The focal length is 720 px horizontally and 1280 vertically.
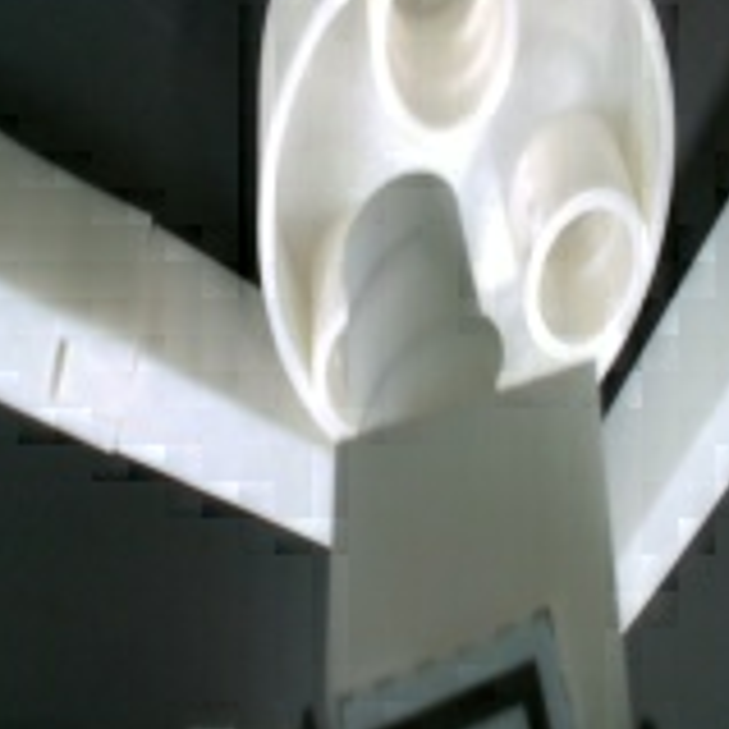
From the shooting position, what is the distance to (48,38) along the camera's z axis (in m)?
0.180

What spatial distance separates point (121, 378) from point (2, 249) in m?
0.029

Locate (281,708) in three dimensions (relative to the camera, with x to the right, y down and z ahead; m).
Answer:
(-0.033, 0.078, 0.292)

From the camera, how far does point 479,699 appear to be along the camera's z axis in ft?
0.239

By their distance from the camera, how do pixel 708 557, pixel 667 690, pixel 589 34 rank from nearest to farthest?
pixel 589 34, pixel 708 557, pixel 667 690

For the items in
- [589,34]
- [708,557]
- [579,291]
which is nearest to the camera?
[589,34]

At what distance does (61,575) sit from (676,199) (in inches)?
8.25

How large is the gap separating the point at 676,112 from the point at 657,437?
0.193ft

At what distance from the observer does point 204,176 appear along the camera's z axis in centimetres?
19.8

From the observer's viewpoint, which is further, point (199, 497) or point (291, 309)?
point (199, 497)

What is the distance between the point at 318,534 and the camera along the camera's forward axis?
0.211m

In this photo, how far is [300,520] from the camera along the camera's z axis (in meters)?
0.207

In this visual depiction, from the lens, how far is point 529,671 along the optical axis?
73 mm

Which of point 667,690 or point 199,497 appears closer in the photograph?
point 199,497

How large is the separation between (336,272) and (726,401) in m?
0.118

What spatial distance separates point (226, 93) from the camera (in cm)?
19.0

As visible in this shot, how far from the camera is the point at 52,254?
178 millimetres

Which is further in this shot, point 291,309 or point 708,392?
point 708,392

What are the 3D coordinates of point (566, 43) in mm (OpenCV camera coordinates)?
(48, -43, 171)

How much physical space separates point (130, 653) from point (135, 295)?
0.112 metres

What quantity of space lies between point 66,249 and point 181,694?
0.133 m

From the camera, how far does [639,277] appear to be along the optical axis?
0.184 metres

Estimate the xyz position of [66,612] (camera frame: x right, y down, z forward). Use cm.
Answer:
(-10.1, 4.8, 25.8)
